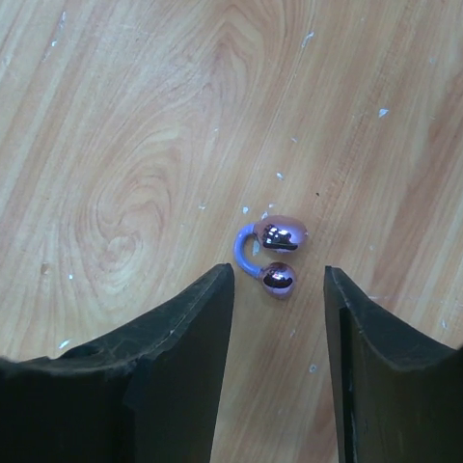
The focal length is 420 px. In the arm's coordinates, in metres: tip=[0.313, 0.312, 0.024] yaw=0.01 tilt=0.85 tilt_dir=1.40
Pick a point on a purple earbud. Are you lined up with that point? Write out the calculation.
Purple earbud: at (279, 231)
Going straight down, the gripper lands at: (275, 277)
Offset right in the image ≈ 0.001 m
Offset up in the image ≈ 0.017 m
Image right, in the arm's axes = (cos(yaw), sin(yaw)) = (cos(0.01), sin(0.01)) = (1.000, 0.010)
Image up, in the arm's axes = (-sin(yaw), cos(yaw)) = (-0.010, 1.000)
Move = offset right × image right + offset up × image up = 0.001 × (1.000, 0.010) + 0.017 × (-0.010, 1.000) = (0.001, 0.017) m
Goal = tip + move = (0.313, 0.312) + (0.001, 0.017) = (0.314, 0.329) m
Distance to move = √(0.001² + 0.017²) = 0.017 m
Lined up (within 0.02 m)? 0.017 < 0.02, so yes
